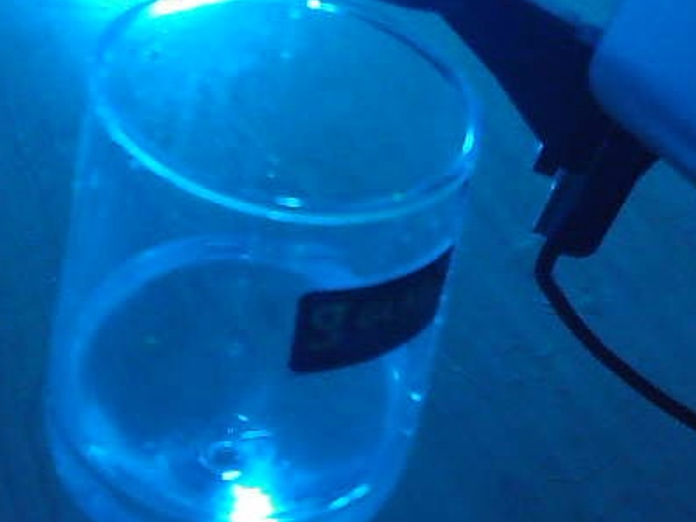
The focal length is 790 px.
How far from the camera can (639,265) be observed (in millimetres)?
442

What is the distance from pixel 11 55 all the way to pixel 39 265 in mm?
175

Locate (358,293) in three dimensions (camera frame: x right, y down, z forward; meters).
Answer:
(0.001, 0.004, 0.106)

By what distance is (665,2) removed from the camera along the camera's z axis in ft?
0.307

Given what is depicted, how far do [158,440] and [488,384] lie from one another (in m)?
0.250

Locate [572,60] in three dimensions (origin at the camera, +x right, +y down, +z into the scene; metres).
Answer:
(0.046, -0.041, 0.163)

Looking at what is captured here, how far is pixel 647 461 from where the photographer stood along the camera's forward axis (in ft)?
1.147

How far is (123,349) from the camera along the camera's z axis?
13.2 centimetres

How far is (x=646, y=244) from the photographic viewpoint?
457mm

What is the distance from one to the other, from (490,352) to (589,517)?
87 millimetres

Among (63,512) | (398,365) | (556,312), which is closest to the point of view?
(398,365)

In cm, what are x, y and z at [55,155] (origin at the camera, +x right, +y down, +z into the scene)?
(-15.4, -5.6, 42.5)

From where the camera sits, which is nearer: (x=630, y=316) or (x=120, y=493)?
(x=120, y=493)

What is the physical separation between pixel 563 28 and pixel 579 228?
0.153ft

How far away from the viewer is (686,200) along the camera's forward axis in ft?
1.623

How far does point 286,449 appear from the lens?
5.16 inches

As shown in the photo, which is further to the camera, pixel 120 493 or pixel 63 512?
pixel 63 512

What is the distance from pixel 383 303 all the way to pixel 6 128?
0.382 metres

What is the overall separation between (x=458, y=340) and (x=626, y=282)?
4.48 inches

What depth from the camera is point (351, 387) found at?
0.400 ft

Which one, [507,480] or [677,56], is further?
[507,480]

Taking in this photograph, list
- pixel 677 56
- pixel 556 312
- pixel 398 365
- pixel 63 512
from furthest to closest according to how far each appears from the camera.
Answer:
1. pixel 556 312
2. pixel 63 512
3. pixel 398 365
4. pixel 677 56

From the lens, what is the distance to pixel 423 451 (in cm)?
33.4
